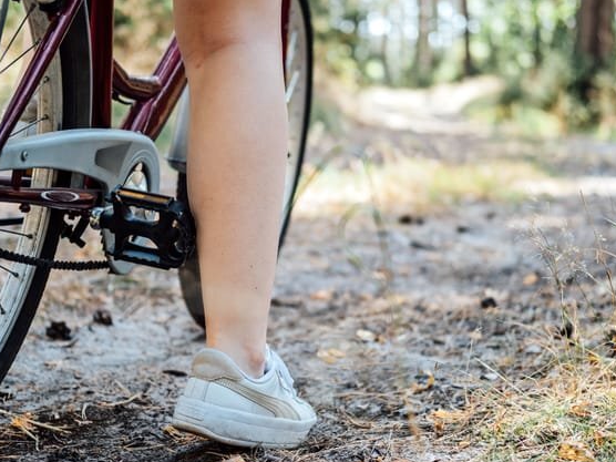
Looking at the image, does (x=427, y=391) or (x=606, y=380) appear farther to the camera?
(x=427, y=391)

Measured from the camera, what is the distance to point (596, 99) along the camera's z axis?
410 inches

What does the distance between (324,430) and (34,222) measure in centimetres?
62

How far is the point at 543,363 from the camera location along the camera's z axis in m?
1.68

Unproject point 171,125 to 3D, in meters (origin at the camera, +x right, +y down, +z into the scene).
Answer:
(-1.03, -0.79, 6.14)

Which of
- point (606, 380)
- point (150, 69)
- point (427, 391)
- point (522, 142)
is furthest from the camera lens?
point (522, 142)

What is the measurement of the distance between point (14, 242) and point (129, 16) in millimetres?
4597

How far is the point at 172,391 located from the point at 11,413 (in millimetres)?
337

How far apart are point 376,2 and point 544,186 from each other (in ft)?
92.8

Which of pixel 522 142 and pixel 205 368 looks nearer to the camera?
pixel 205 368

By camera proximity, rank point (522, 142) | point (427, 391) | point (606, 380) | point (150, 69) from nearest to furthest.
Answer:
1. point (606, 380)
2. point (427, 391)
3. point (150, 69)
4. point (522, 142)

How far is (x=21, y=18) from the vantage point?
4.63 ft

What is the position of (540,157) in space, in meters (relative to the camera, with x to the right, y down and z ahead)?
(1.96, -0.62, 6.98)

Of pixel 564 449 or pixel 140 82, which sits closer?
pixel 564 449

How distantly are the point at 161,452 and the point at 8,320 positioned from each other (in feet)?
1.08

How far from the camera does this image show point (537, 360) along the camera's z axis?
169 centimetres

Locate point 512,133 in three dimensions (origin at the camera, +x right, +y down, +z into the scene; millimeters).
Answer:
(2494, -1190, 10078)

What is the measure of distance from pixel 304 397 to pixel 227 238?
0.55 metres

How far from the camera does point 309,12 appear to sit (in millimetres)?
2322

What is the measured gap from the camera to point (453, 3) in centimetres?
4212

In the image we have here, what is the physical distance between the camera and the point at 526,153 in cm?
739

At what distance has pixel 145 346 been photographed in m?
2.09

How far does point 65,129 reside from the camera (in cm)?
135
